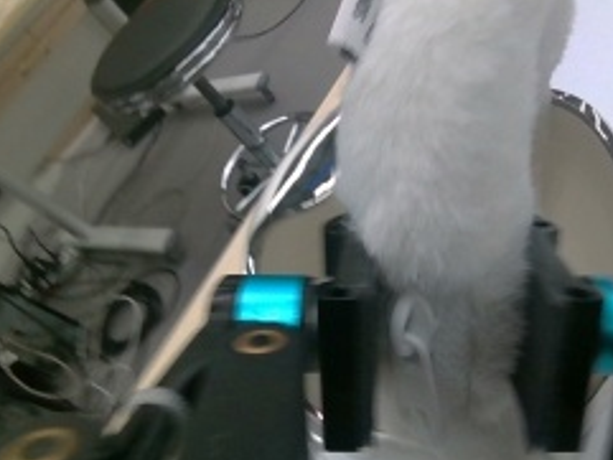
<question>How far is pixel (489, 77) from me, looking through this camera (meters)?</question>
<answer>0.090m.</answer>
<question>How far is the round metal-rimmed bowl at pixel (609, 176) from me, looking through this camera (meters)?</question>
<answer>0.164m.</answer>
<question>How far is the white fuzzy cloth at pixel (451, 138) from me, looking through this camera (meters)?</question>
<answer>0.092m.</answer>
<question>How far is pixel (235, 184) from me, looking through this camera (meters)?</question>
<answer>1.447m.</answer>
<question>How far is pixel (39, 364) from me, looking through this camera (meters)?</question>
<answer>1.404m.</answer>
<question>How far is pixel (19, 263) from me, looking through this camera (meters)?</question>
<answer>1.858m.</answer>
